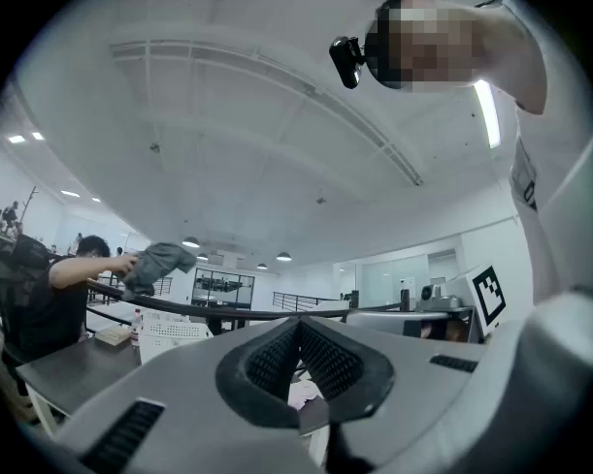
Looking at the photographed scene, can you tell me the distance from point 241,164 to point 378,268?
5.22 metres

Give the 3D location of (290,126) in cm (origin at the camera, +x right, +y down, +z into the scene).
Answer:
(-9.1, -182.0, 209.2)

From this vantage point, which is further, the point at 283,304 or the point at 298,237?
the point at 283,304

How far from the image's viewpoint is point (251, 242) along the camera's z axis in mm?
6189

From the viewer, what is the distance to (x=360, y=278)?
17.030 feet

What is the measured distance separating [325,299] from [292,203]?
3.40 meters

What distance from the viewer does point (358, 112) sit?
4.924 feet

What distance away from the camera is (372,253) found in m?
3.26

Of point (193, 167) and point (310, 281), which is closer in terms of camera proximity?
point (193, 167)

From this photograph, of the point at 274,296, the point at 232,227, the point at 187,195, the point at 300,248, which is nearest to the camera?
the point at 187,195

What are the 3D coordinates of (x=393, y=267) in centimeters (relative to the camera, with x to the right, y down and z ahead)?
(320.8, 97.4, 428.3)

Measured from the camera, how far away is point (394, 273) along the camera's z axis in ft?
13.76

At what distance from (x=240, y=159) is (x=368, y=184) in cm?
283.0

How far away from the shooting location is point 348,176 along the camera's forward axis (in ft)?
9.71

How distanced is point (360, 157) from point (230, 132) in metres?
2.39

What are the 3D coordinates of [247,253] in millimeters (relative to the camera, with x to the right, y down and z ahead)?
(-2484, 823, 7100)

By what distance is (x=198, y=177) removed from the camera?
307.6 cm

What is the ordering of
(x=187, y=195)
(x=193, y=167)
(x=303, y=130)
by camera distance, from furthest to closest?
(x=187, y=195) → (x=193, y=167) → (x=303, y=130)

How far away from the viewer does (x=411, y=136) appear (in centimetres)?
164.8

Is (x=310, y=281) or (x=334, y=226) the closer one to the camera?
(x=334, y=226)

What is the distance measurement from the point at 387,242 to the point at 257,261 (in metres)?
5.87

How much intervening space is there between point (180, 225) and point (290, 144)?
17.214ft

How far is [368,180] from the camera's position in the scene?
2.97 meters
